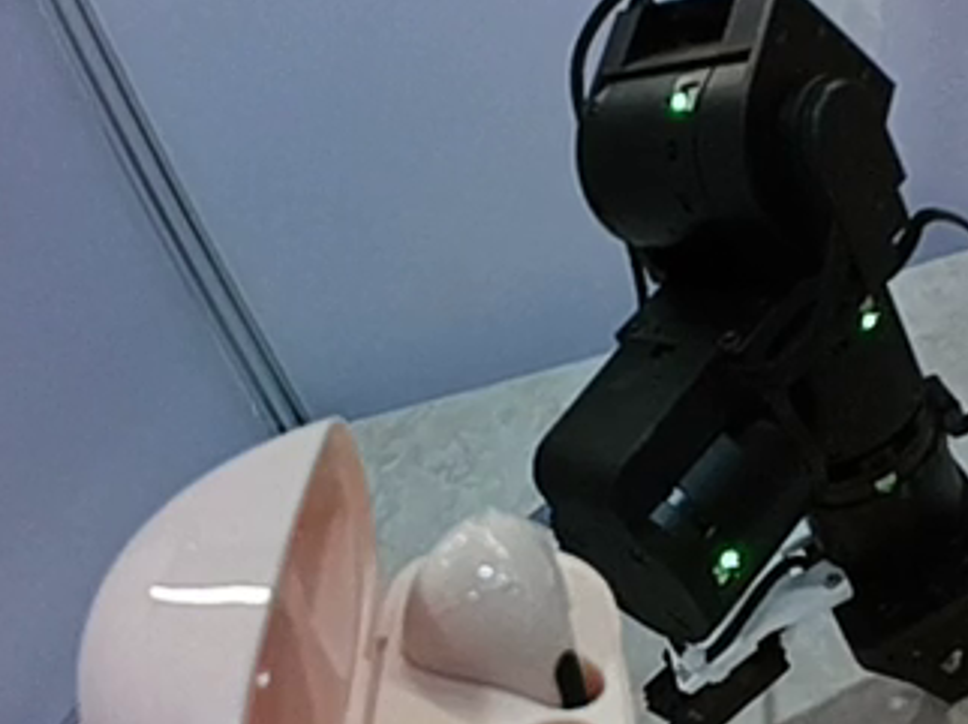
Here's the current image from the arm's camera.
How broad is the earbud, in inches? 0.5
What distance is the earbud from the camera at, in inches? 3.1
